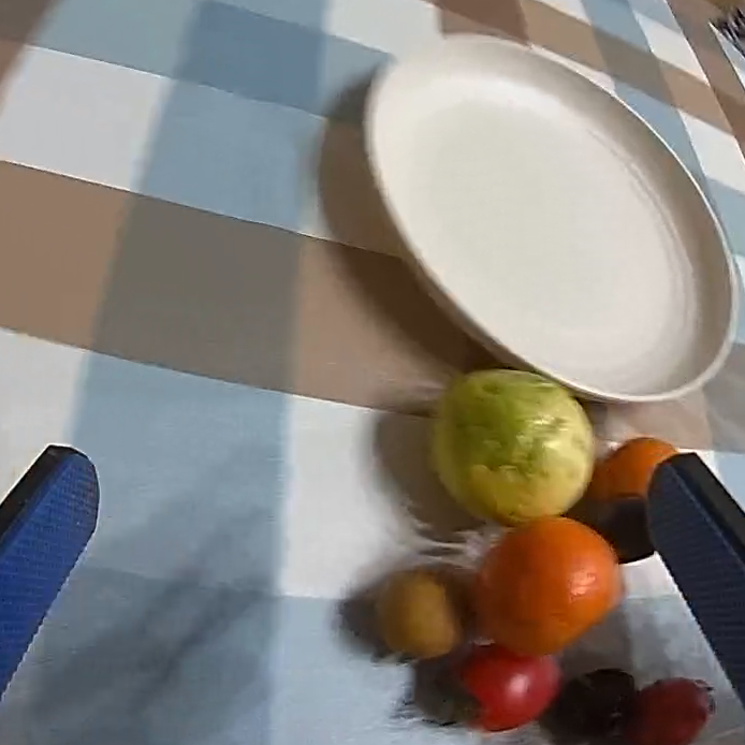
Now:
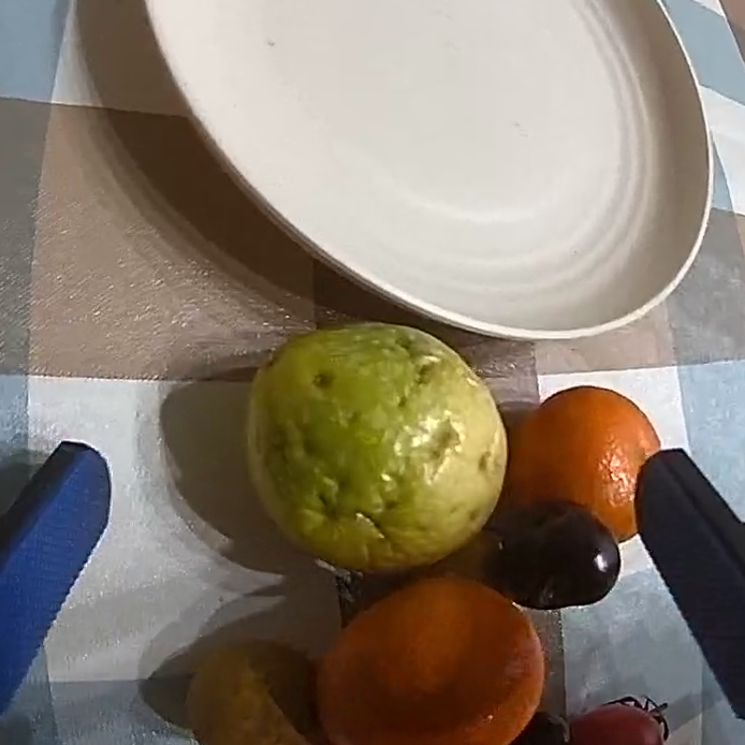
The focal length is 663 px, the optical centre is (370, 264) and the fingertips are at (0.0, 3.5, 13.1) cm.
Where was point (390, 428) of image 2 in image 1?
[528, 411]
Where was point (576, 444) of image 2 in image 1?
[637, 465]
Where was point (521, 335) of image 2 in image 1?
[601, 396]
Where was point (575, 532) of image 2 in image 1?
[638, 500]
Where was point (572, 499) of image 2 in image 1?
[634, 492]
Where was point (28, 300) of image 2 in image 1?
[287, 345]
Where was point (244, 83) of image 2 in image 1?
[428, 228]
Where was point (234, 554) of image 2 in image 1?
[416, 527]
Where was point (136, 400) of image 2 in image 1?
[357, 420]
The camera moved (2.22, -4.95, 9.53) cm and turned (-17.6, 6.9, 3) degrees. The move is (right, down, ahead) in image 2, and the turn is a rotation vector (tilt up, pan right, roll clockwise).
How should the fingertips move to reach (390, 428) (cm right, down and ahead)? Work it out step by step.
In image 1: (528, 411)
Lens distortion: small
Corrected for the turn = (528, 411) rotated by (17.6, -6.9, -3) degrees = (445, 198)
Shift in y = 198 - 428 = -230 px
Pixels from centre = 198 - 264 = -66 px
Depth = (focal length · move down - pixels from centre · move ahead) / shift = (663 · (-4.95) - (-66) · 9.53) / (-230) = (-3281.85 - (-628.98)) / (-230) = -2652.87 / (-230) = 11.5 cm
Right of the camera = (x - centre x) · depth / focal length = (390 - 370) · 11.5 / 663 = 0.3 cm
Down from the camera = (y - centre y) · depth / focal length = (428 - 264) · 11.5 / 663 = 2.8 cm
Offset = (right, down, depth) - fingertips = (0.3, 2.8, 11.5) - (0.0, 3.5, 13.1) = (0.3, -0.7, -1.6) cm
Would the fingertips close on that exact spot? yes
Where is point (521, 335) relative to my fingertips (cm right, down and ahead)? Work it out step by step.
In image 1: (601, 396)
Lens distortion: large, but it mostly cancels out here
Corrected for the turn = (601, 396) rotated by (17.6, -6.9, -3) degrees = (513, 180)
Shift in y = 180 - 335 = -155 px
Pixels from centre = 180 - 264 = -84 px
Depth = (focal length · move down - pixels from centre · move ahead) / shift = (663 · (-4.95) - (-84) · 9.53) / (-155) = (-3281.85 - (-800.52)) / (-155) = -2481.33 / (-155) = 16.0 cm
Right of the camera = (x - centre x) · depth / focal length = (521 - 370) · 16.0 / 663 = 3.6 cm
Down from the camera = (y - centre y) · depth / focal length = (335 - 264) · 16.0 / 663 = 1.7 cm
Offset = (right, down, depth) - fingertips = (3.6, 1.7, 16.0) - (0.0, 3.5, 13.1) = (3.6, -1.8, 2.9) cm
Would the fingertips close on that exact spot? no
